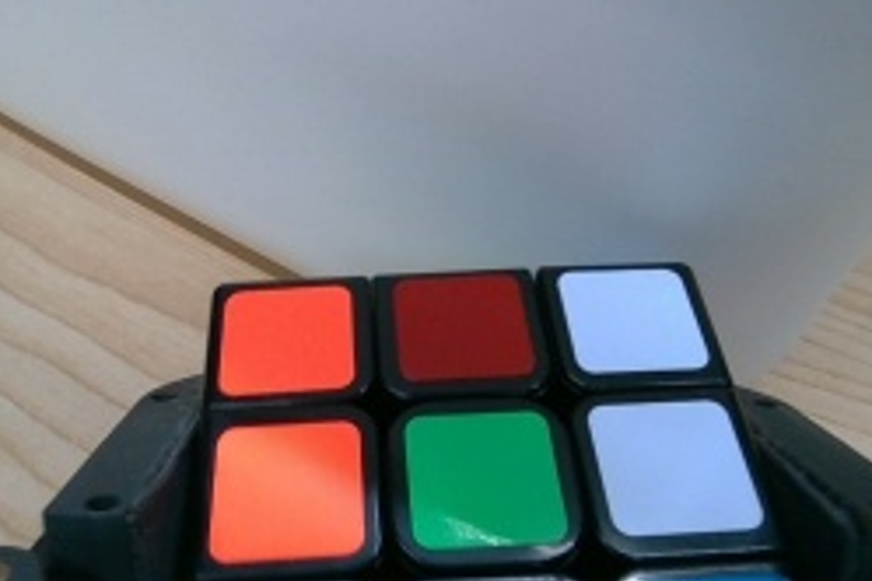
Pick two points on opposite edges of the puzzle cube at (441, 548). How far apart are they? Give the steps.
Actual size ≈ 5.7 cm
Endpoints: (195, 558), (776, 535)
Apparent size = √((776 - 195)² + (558 - 535)²) = 581 px
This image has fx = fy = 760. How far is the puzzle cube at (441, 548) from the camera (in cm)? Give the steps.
Distance from the camera = focal length × actual size / apparent size = 760 × 5.7 / 581 = 7.5 cm
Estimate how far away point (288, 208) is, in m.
0.132
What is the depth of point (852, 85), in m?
0.072
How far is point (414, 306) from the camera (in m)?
0.092
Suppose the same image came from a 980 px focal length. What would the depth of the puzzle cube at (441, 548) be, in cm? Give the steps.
Distance from the camera = focal length × actual size / apparent size = 980 × 5.7 / 581 = 9.6 cm
